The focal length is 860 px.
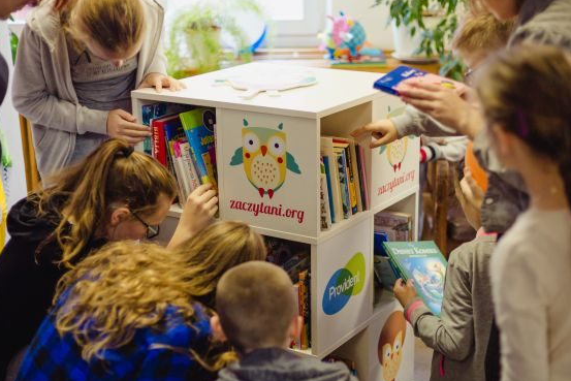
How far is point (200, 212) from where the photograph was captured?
2324 mm

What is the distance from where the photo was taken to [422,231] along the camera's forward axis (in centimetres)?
384

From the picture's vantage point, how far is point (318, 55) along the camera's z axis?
13.9 feet

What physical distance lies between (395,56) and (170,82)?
161 centimetres

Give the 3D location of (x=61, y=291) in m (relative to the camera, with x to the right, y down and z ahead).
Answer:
(-0.51, 0.23, 1.96)

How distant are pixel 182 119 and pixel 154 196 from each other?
329mm

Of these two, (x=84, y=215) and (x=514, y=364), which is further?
(x=84, y=215)

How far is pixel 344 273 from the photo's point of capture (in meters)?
2.43

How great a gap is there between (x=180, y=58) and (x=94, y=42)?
162cm

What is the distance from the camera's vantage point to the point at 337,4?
4.14 metres

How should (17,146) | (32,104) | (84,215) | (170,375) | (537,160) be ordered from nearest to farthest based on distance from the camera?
(537,160)
(170,375)
(84,215)
(32,104)
(17,146)

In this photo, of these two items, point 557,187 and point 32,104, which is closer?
point 557,187

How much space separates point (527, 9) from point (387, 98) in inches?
32.8

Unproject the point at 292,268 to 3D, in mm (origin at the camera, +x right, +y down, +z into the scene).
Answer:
(20, 219, 2383)

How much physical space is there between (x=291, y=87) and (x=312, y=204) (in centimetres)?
40

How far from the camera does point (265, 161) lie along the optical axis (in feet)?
7.44

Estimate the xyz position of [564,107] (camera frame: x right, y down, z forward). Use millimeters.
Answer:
(408, -121, 1253)

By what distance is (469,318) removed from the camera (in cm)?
215

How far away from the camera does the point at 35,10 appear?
2458 millimetres

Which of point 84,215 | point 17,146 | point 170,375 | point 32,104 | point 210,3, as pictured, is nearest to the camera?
point 170,375

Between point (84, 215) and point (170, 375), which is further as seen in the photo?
point (84, 215)

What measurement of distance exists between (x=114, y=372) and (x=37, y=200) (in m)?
0.64

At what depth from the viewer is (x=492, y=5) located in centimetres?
164
